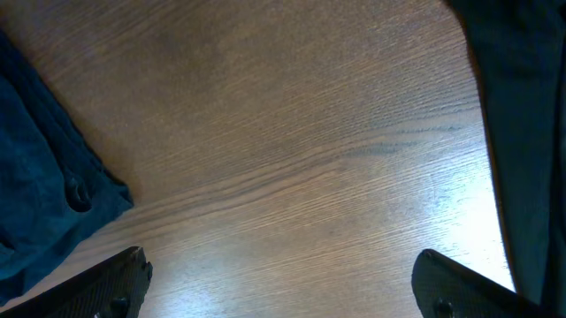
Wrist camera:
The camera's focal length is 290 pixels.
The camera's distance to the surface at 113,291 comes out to 7.5 cm.
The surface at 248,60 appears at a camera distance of 24.0 cm.
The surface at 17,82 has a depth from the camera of 27.6 cm.
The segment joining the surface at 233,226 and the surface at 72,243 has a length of 18.6 cm.
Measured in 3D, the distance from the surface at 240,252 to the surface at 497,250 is 23.2 cm.
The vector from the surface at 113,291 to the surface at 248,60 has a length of 20.2 cm.
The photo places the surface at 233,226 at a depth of 28.3 cm.
